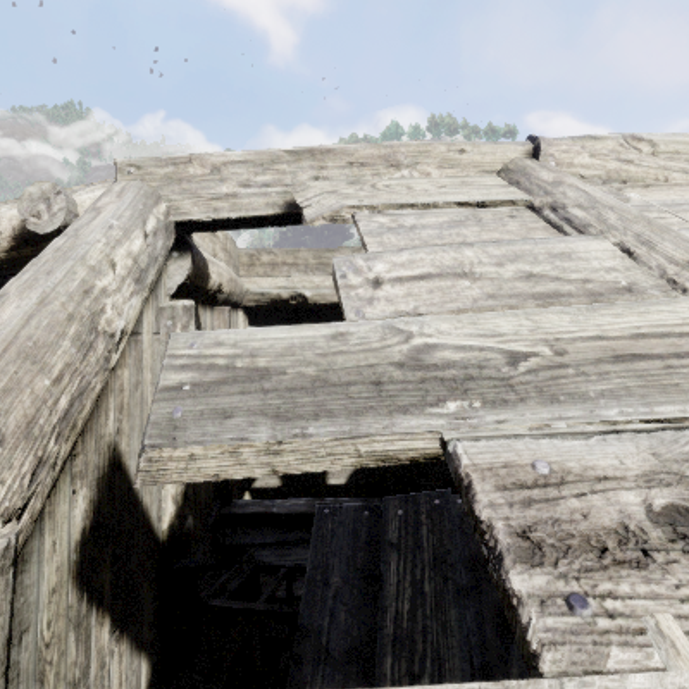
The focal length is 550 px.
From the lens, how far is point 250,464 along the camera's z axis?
142 cm

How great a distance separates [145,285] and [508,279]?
1682 mm

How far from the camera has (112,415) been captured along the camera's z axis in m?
2.35

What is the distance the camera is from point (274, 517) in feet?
18.6

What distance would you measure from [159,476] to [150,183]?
242 centimetres

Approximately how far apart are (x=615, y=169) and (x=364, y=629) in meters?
2.89

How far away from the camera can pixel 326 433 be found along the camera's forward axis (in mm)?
1428

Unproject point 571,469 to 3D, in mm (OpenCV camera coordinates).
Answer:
(514, 280, 1326)

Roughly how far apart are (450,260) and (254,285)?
5928 mm

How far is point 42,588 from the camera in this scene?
1693 mm

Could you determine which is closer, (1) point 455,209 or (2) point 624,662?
(2) point 624,662

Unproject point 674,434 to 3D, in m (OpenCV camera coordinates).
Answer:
(0.81, 0.22, 1.43)

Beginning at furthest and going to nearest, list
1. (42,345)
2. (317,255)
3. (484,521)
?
(317,255) > (42,345) > (484,521)

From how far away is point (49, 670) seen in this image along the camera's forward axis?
5.75ft

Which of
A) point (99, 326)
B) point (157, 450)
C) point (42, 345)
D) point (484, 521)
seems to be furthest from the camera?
point (99, 326)

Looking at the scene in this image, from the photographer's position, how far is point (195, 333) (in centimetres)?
185

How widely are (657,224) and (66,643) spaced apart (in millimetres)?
2759

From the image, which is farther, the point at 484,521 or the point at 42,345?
the point at 42,345

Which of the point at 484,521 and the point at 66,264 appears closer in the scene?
the point at 484,521

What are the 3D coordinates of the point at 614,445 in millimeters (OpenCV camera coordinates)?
(644, 237, 1398)

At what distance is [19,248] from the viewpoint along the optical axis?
3.48 meters

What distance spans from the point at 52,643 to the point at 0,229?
8.82 ft

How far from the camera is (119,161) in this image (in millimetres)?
3259
